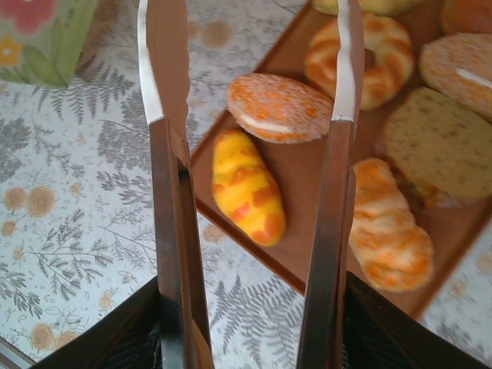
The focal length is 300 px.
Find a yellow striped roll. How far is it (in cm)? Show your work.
Location: (247, 187)
Endpoints: (215, 142), (276, 243)
Size in pixels = √((276 − 215)² + (243 − 142)²) = 118 px
True size ≈ 11.9 cm
Distance from the camera = focal length × true size ÷ size in pixels = 300 × 11.9 ÷ 118 = 30.3 cm
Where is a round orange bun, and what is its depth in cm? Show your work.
Location: (278, 108)
Endpoints: (271, 141), (285, 77)
Size in pixels = √((285 − 271)² + (141 − 77)²) = 66 px
True size ≈ 5.9 cm
Distance from the camera = focal length × true size ÷ size in pixels = 300 × 5.9 ÷ 66 = 26.8 cm
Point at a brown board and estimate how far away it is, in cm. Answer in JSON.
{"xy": [307, 181], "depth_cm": 30.6}
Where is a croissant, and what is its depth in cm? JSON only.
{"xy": [388, 231], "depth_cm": 23.9}
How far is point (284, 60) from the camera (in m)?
0.335
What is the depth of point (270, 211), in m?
0.276
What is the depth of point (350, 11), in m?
0.105
